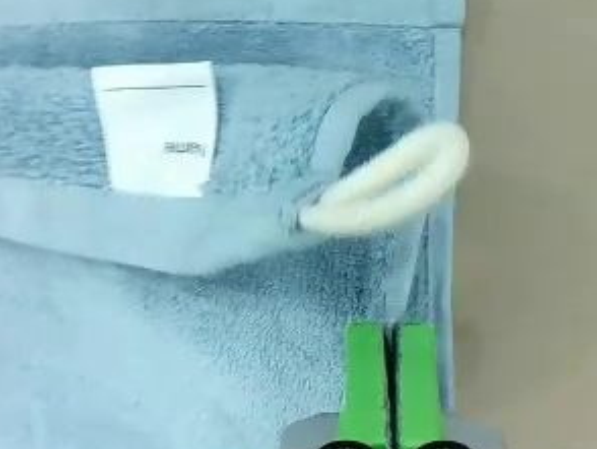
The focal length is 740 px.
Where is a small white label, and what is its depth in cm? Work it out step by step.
Location: (157, 108)
Edge pixels: (153, 66), (158, 194)
Size in pixels = √((158 − 153)² + (194 − 66)²) = 128 px
Actual size ≈ 3.5 cm
Depth = focal length × actual size ÷ size in pixels = 740 × 3.5 ÷ 128 = 20.2 cm
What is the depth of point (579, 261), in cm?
21.3
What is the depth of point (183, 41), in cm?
19.9
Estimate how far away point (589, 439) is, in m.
0.220
